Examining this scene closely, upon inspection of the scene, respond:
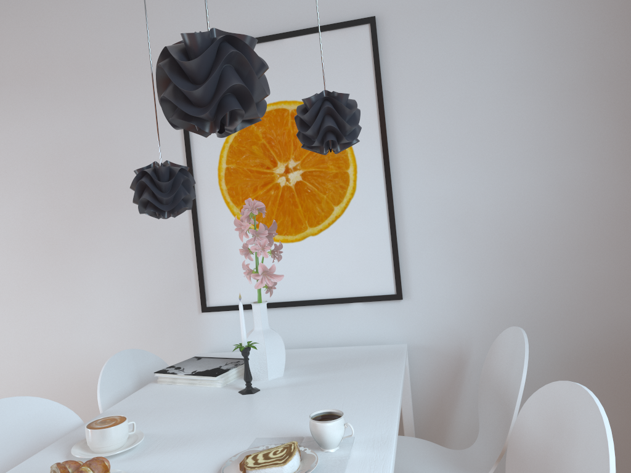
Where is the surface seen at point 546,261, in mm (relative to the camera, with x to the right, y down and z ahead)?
(872, 109, 1922)

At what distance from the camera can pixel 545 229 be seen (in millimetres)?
1920

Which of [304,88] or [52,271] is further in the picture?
[52,271]

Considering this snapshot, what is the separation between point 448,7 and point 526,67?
0.35m

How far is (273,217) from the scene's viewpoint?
6.98 ft

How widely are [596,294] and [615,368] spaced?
26 cm

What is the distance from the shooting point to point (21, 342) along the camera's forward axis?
95.0 inches

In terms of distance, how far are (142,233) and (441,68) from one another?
1344 millimetres

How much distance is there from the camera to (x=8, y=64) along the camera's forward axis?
2382mm

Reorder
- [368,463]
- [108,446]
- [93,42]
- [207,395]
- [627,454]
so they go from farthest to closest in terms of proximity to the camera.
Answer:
[93,42] → [627,454] → [207,395] → [108,446] → [368,463]

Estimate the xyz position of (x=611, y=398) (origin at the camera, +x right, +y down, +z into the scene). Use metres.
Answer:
(1.08, 0.58, 1.89)

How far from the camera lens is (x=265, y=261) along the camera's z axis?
2140 mm

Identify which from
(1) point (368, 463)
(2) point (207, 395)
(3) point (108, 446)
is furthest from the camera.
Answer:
(2) point (207, 395)

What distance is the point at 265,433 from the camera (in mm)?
1267

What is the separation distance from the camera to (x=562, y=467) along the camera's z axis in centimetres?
109

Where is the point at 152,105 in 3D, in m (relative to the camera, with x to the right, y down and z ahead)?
(-0.60, -0.51, 2.24)

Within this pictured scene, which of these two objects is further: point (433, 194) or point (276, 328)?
point (276, 328)

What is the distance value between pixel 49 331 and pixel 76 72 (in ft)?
3.67

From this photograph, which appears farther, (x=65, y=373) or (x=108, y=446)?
(x=65, y=373)

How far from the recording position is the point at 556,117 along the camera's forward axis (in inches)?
74.9

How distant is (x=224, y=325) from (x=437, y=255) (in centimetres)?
88

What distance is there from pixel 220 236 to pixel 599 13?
1.57 metres

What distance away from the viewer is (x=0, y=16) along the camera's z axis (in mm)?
2383
